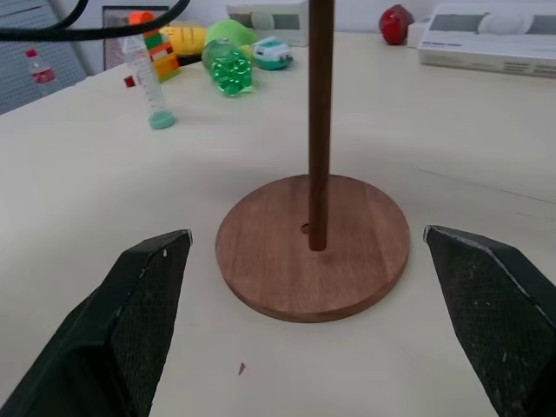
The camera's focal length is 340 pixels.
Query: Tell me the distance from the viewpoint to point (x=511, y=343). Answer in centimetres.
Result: 7 cm.
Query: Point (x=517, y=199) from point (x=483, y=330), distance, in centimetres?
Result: 24 cm.
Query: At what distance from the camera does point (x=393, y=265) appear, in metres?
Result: 0.22 m.
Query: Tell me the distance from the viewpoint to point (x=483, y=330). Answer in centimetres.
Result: 7 cm.
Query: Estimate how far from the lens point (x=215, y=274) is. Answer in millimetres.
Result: 246 mm.
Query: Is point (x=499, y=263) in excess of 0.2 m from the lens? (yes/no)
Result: No.
